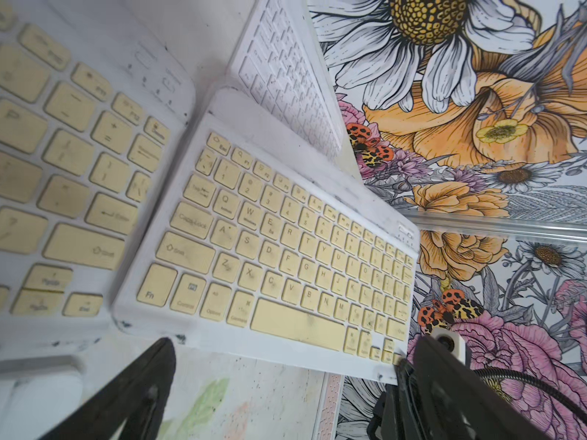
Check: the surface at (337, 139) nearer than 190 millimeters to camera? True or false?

False.

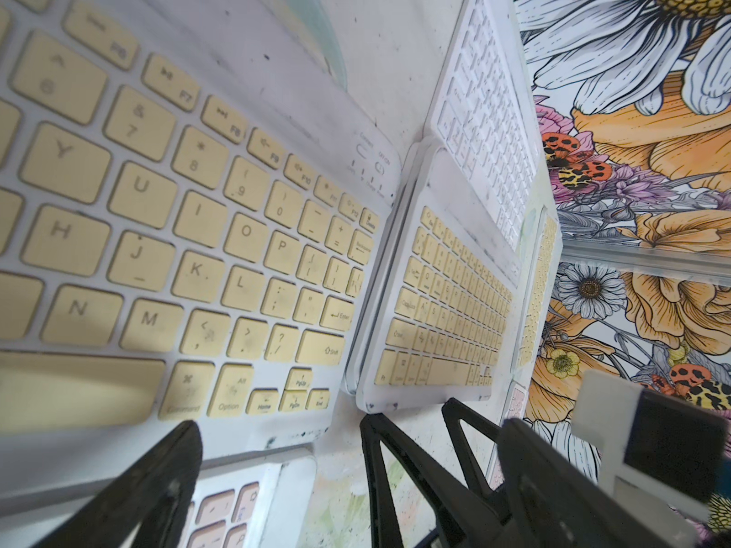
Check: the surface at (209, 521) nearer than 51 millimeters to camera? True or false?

False.

